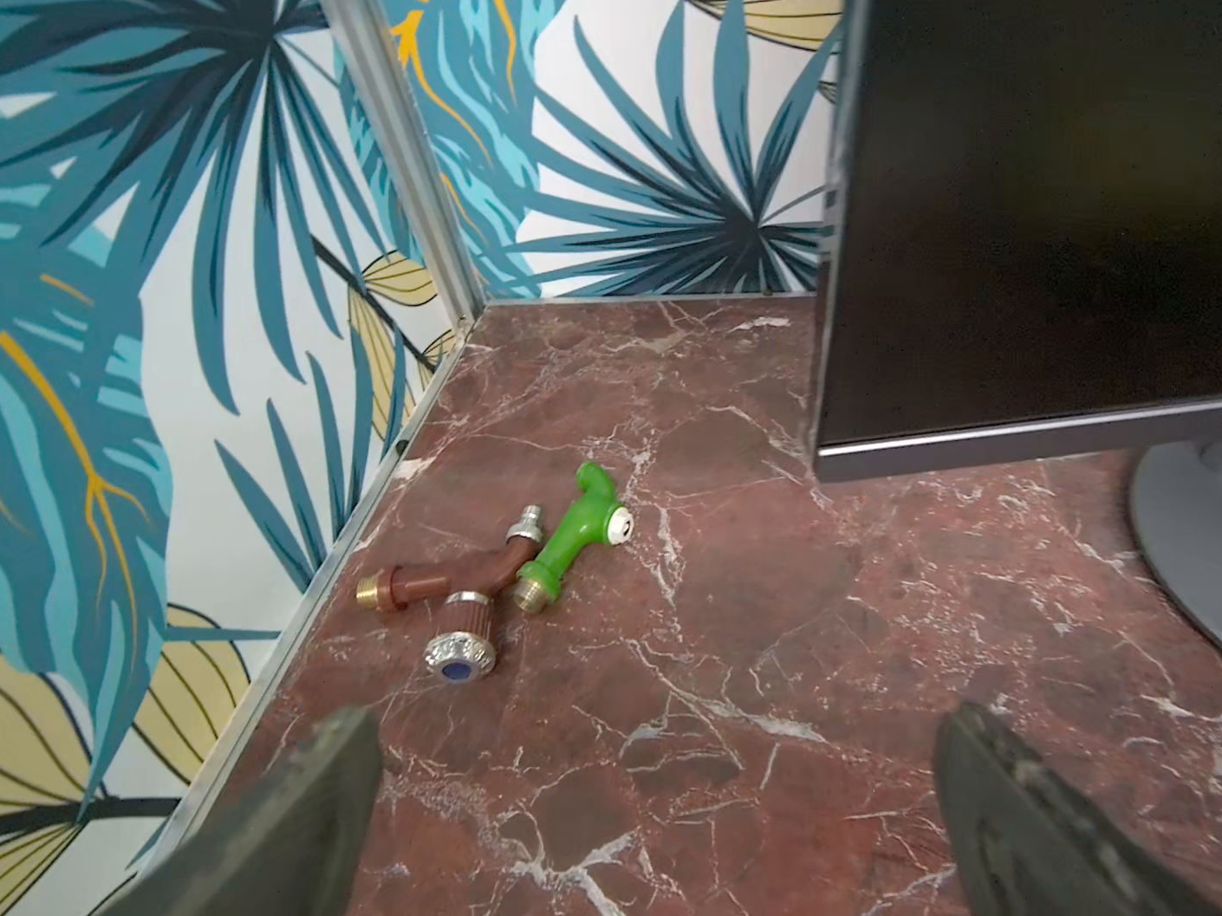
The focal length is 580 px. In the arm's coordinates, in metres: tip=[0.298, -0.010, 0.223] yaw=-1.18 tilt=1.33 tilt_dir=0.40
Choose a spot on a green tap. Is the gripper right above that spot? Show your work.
Green tap: at (596, 521)
Spot straight below the gripper: below the image
Offset right in the image: about -0.049 m
Offset up in the image: about 0.196 m
Image right, in the arm's axes = (cos(yaw), sin(yaw)) = (cos(-1.18), sin(-1.18)) = (0.381, -0.925)
Image up, in the arm's axes = (-sin(yaw), cos(yaw)) = (0.925, 0.381)
Move = offset right * image right + offset up * image up = -0.049 * (0.381, -0.925) + 0.196 * (0.925, 0.381) = (0.163, 0.120) m
Goal = tip + move = (0.298, -0.010) + (0.163, 0.120) = (0.461, 0.110) m
Distance to move = sqrt(0.163^2 + 0.120^2) = 0.202 m
Lined up (within 0.02 m)? 0.202 >= 0.02, so no
